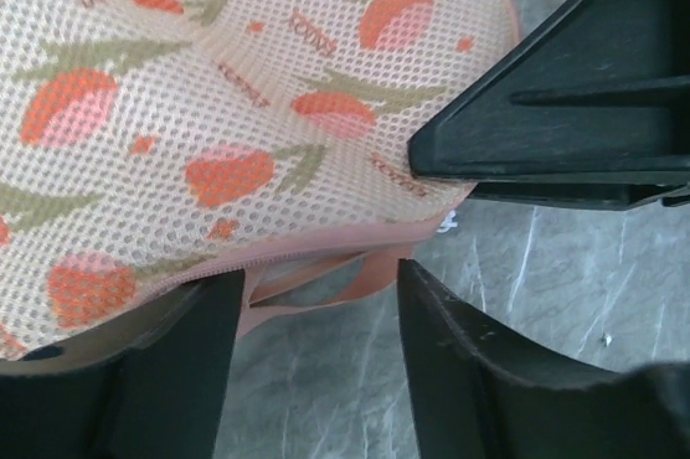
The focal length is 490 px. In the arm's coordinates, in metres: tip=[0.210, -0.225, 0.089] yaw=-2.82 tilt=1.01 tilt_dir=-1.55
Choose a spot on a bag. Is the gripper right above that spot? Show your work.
Bag: pixel (189, 92)
Going straight down, the gripper lands at: (253, 257)
Offset right in the image ≈ -0.040 m
Offset up in the image ≈ 0.049 m
Image right, in the arm's axes = (cos(yaw), sin(yaw)) = (cos(-2.82), sin(-2.82)) = (-0.949, -0.316)
Image up, in the arm's axes = (-sin(yaw), cos(yaw)) = (0.316, -0.949)
Move = offset right × image right + offset up × image up = -0.040 × (-0.949, -0.316) + 0.049 × (0.316, -0.949) = (0.053, -0.034) m
Goal = tip + move = (0.210, -0.225) + (0.053, -0.034) = (0.263, -0.259) m
Length of the move = √(0.053² + (-0.034)²) = 0.063 m
Lined up (within 0.02 m)? 0.063 ≥ 0.02, so no
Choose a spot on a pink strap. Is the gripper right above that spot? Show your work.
Pink strap: pixel (380, 268)
Going straight down, the gripper lands at: (253, 257)
Offset right in the image ≈ 0.059 m
Offset up in the image ≈ -0.005 m
Image right, in the arm's axes = (cos(yaw), sin(yaw)) = (cos(-2.82), sin(-2.82)) = (-0.949, -0.316)
Image up, in the arm's axes = (-sin(yaw), cos(yaw)) = (0.316, -0.949)
Move = offset right × image right + offset up × image up = 0.059 × (-0.949, -0.316) + (-0.005) × (0.316, -0.949) = (-0.058, -0.014) m
Goal = tip + move = (0.210, -0.225) + (-0.058, -0.014) = (0.152, -0.239) m
Length of the move = √((-0.058)² + (-0.014)²) = 0.060 m
Lined up (within 0.02 m)? 0.060 ≥ 0.02, so no
